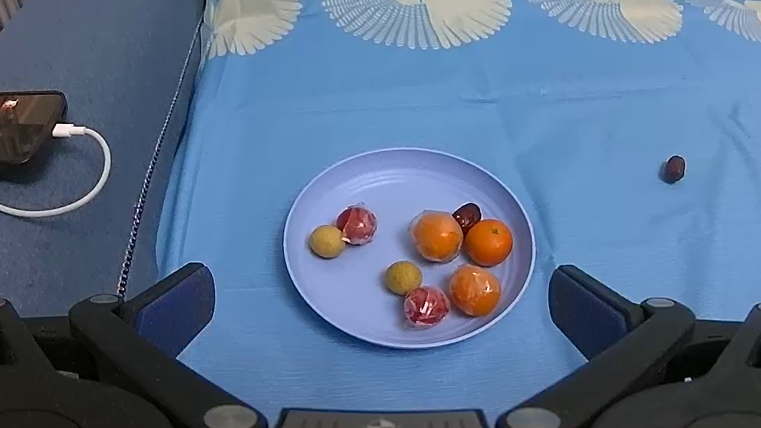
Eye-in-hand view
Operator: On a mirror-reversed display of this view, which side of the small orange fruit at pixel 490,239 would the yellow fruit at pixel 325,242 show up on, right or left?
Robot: Right.
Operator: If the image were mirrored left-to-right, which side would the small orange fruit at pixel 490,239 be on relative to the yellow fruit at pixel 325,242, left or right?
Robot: Left.
